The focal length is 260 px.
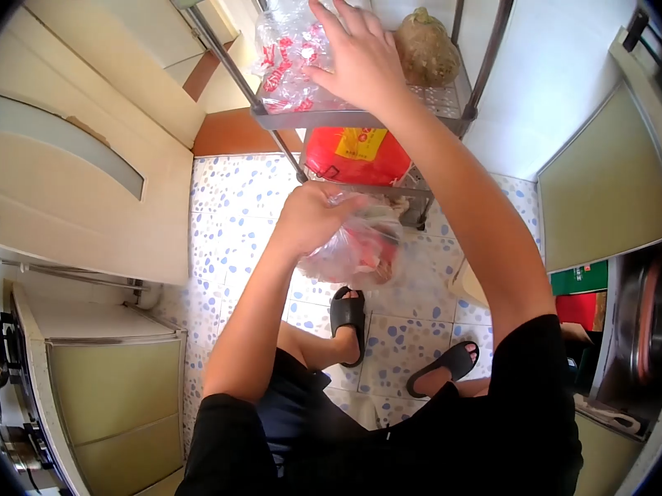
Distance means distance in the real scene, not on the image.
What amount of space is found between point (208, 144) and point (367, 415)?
141.1 cm

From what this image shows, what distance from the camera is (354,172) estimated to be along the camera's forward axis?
618 millimetres

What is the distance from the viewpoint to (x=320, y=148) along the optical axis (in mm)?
624

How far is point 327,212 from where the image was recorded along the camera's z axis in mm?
313

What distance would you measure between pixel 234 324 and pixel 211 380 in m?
0.09

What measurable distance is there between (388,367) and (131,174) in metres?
1.20

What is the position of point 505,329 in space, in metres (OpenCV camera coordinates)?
(0.176, 0.083, 0.204)

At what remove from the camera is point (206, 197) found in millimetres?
1102

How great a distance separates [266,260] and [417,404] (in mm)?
805

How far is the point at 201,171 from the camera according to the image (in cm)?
113.5

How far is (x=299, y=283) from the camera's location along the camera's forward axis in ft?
3.03

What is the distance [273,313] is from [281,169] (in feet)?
2.85

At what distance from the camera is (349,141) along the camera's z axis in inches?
25.23

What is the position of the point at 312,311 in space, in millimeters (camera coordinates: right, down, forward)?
(-65, 228, 905)

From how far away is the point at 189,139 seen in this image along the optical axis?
3.665ft

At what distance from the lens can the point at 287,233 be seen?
0.981ft

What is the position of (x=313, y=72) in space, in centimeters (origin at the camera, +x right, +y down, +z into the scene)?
(-2.2, -22.0, 26.6)
